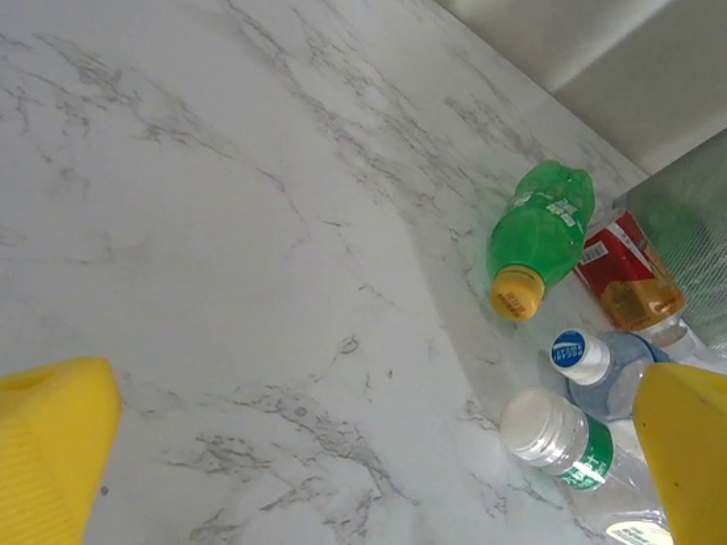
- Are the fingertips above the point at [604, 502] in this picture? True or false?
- True
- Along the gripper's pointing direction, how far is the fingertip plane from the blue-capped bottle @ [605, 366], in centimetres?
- Approx. 16.7 cm
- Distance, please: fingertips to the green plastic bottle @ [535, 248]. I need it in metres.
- Approx. 0.263 m
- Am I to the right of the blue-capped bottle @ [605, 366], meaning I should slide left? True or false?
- False
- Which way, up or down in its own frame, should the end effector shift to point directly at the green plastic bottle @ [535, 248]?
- Down
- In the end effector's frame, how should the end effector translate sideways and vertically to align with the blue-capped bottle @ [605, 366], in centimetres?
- 14.0 cm right / 15.8 cm down
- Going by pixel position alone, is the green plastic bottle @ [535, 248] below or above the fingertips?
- Above
